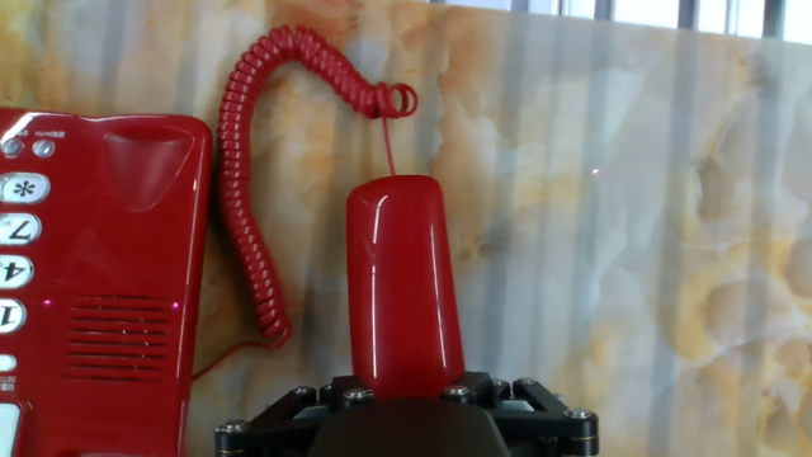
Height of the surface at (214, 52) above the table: 0.0 centimeters
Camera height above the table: 27.4 centimeters
